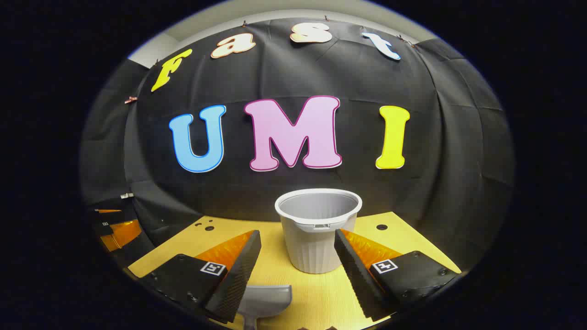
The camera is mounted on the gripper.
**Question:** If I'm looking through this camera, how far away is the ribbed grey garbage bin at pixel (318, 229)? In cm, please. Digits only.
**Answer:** 25.1

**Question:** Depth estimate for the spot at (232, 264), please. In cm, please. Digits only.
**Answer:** 7.6

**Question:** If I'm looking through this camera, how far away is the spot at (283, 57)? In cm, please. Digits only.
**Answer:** 44.9

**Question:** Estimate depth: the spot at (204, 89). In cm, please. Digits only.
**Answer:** 49.2

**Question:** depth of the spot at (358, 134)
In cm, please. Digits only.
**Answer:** 51.6

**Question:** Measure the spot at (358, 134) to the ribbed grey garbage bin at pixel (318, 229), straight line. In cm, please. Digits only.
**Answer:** 43.4

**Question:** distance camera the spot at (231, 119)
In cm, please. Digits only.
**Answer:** 53.5

